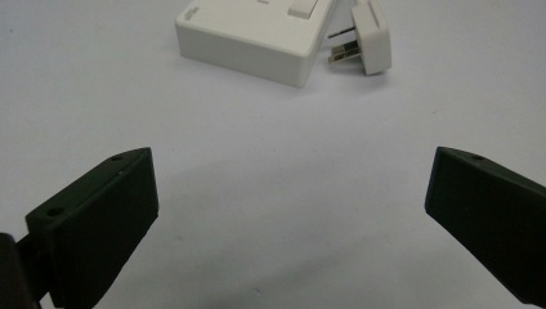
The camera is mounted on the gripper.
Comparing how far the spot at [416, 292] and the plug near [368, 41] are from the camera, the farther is the plug near [368, 41].
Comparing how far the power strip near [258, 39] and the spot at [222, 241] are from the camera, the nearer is the spot at [222, 241].
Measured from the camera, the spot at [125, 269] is 11.5 centimeters away.
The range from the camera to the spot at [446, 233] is 13.0 centimeters.
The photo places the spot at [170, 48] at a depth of 19.2 centimeters.
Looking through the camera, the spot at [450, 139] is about 16.1 centimeters away.
